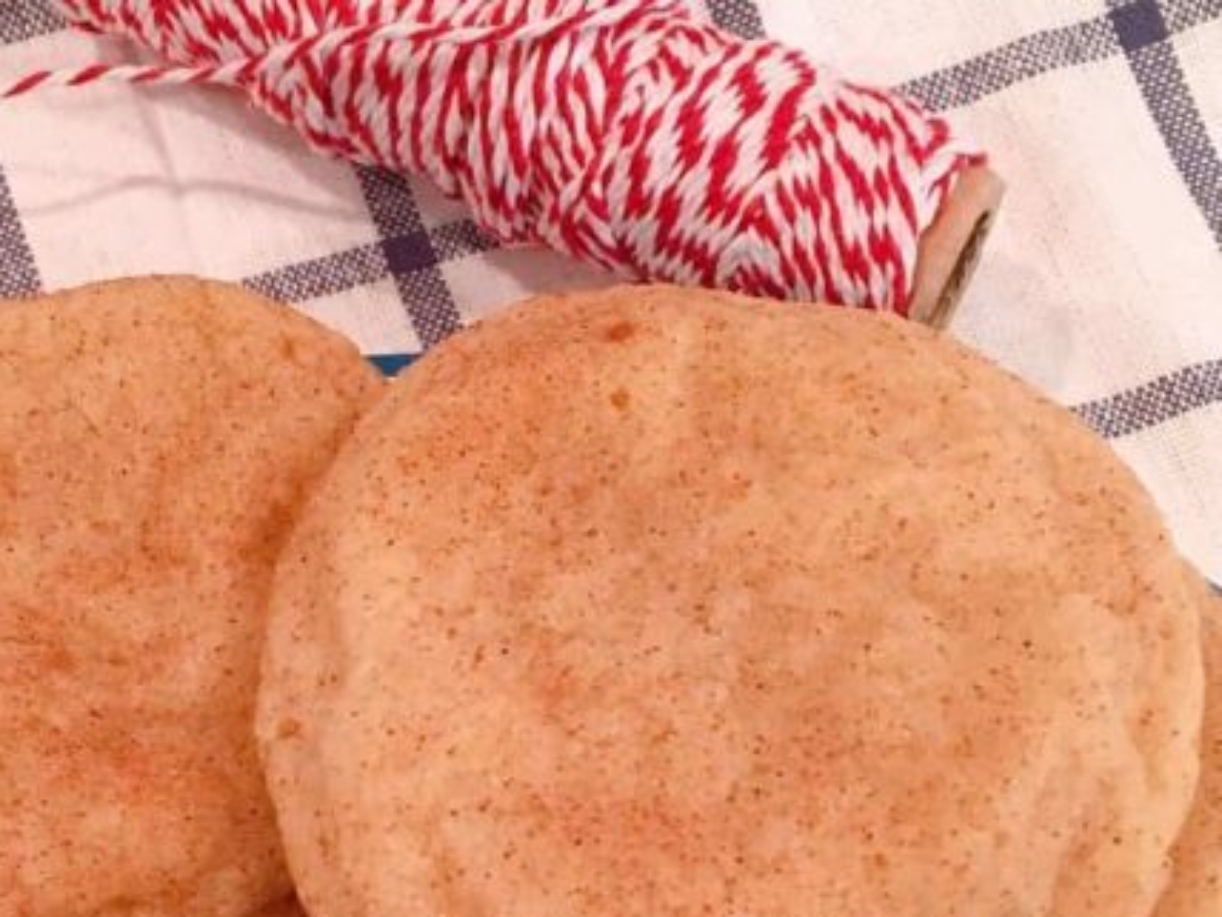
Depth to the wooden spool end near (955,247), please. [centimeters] 35.6
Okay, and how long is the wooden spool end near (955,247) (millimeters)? 20
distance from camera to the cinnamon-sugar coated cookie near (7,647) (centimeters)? 31.4
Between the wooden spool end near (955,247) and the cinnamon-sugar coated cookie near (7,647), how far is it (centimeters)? 12.3
